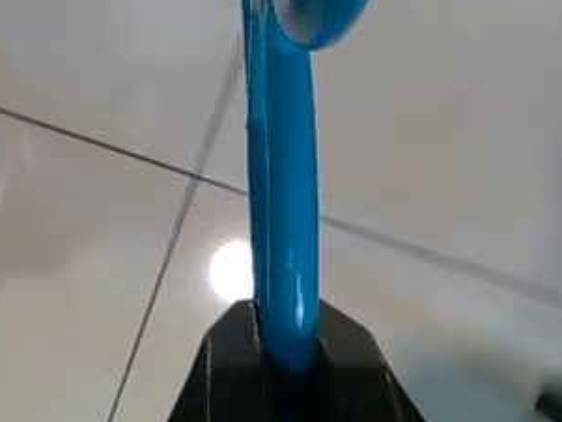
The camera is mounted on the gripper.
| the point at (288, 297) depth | 3.3 inches |
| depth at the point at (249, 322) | 3.6 inches |
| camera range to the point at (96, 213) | 24.5 inches |
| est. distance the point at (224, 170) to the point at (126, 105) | 3.9 inches |
